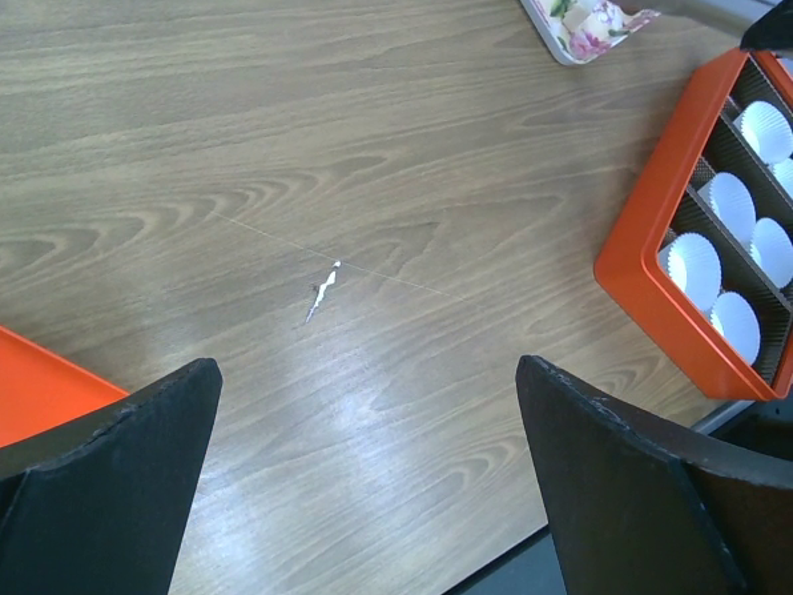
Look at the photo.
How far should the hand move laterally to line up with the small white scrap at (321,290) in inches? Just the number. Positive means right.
-1.2
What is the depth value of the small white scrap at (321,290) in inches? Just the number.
13.9
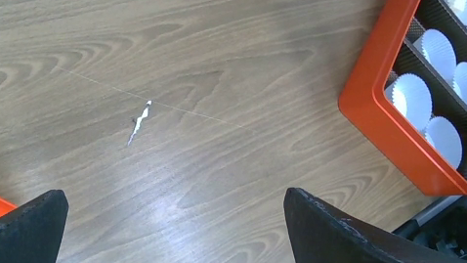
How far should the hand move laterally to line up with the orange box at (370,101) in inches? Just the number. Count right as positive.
8.6
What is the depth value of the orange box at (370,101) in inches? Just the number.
16.7
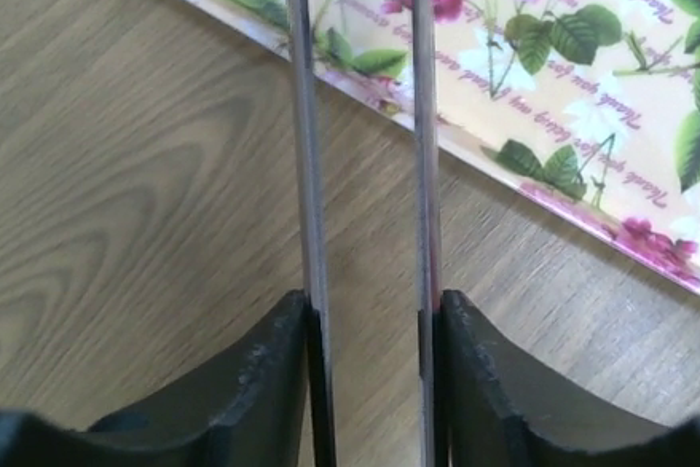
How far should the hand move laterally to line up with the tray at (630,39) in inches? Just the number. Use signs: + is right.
3.2
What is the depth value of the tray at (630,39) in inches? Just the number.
7.8
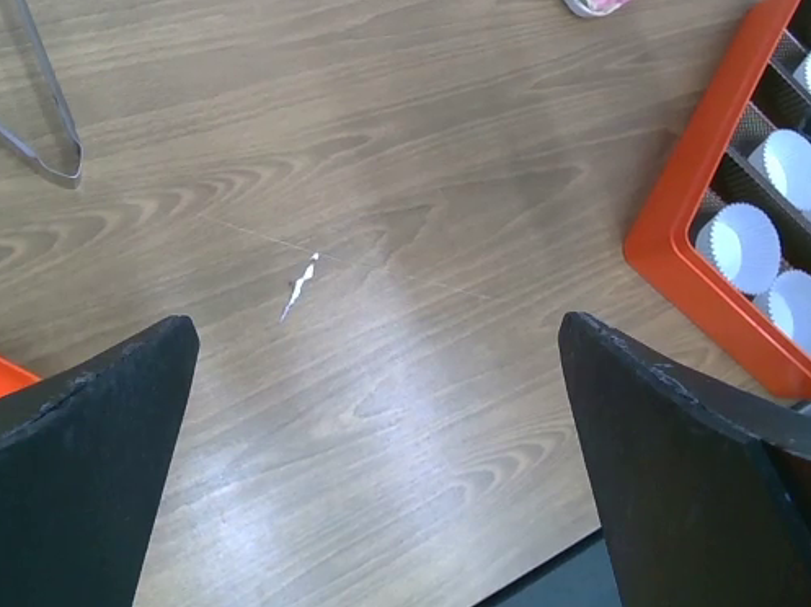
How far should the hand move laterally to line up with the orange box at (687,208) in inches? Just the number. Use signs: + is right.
8.7
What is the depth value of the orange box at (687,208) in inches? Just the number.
17.9
